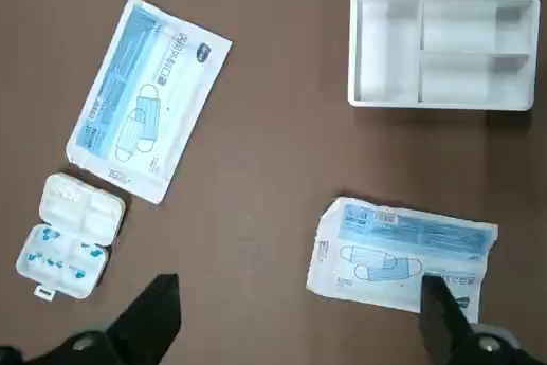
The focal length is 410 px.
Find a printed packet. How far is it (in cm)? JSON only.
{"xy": [406, 253], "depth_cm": 56.0}
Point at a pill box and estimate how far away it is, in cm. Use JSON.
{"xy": [75, 234], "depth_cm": 56.9}
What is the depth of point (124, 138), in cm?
55.5
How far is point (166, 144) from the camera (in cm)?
55.8
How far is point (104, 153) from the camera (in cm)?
55.8
